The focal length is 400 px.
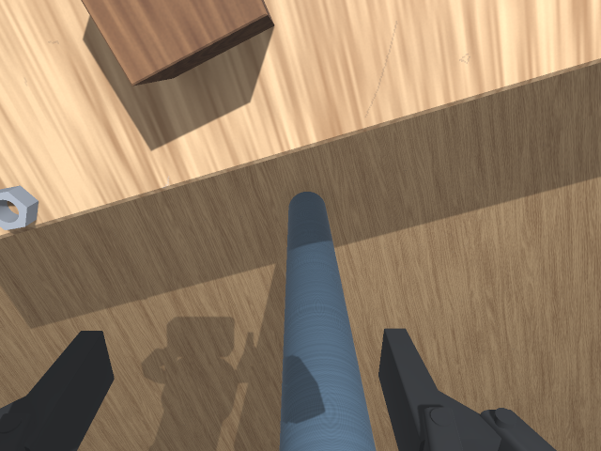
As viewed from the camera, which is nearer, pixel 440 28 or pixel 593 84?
pixel 440 28

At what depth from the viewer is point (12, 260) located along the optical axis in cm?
101.1

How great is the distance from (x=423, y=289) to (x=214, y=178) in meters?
0.613

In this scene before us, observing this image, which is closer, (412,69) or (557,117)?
(412,69)

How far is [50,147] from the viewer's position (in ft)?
0.544

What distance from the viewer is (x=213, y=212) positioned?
0.968m

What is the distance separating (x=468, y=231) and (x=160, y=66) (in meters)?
0.997

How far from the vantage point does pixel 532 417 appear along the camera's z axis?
4.103 ft

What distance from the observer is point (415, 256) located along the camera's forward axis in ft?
3.352

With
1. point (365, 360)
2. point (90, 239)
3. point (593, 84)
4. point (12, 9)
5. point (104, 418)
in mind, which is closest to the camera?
point (12, 9)

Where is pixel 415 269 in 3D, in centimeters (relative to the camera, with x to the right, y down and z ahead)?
(29.8, 11.3, 103.7)

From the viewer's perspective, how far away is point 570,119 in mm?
893

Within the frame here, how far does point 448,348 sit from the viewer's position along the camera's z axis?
1.139m

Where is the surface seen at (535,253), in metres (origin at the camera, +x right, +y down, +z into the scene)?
(0.602, 0.071, 1.023)

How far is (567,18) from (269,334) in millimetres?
1052

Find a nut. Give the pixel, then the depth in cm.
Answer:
(23, 204), 16.6 cm

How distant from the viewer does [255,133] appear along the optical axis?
0.165 metres

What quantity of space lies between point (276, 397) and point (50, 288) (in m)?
0.699
